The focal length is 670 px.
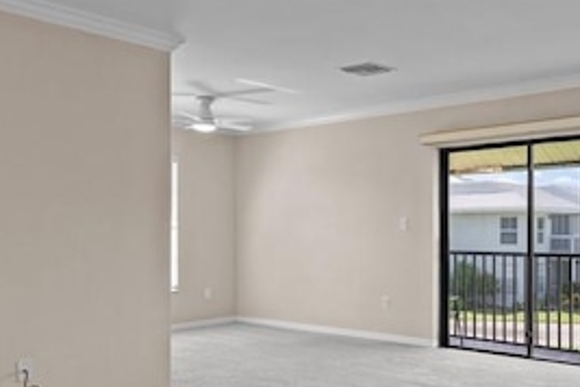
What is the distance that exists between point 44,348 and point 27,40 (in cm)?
179

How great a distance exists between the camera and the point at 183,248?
8043 mm

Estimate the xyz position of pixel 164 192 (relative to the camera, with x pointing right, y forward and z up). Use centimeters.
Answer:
(-85, 465, 0)

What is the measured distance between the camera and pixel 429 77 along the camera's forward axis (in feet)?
19.1

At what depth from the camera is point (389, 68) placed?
5490 mm

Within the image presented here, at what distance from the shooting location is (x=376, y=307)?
279 inches

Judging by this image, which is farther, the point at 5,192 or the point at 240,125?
the point at 240,125

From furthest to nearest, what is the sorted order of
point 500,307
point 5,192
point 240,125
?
point 240,125, point 500,307, point 5,192

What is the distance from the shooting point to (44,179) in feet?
13.2

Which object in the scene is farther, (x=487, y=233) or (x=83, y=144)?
(x=487, y=233)

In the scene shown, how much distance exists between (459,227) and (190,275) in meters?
3.28

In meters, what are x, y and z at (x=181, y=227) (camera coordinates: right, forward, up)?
(-1.27, 8.01, -0.42)

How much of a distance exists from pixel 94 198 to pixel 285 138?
4.07 m

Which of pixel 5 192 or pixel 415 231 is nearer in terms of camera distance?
pixel 5 192

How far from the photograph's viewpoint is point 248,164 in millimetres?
8519

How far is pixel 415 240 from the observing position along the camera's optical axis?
6773mm

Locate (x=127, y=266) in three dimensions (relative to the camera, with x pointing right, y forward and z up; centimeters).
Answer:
(-106, 441, -49)

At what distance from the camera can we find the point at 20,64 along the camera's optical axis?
156 inches

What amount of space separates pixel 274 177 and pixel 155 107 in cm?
366

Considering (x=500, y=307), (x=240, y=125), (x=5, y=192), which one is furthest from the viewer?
(x=240, y=125)

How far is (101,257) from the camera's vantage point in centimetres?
427

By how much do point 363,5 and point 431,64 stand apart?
1.53m

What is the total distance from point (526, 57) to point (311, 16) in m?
1.90
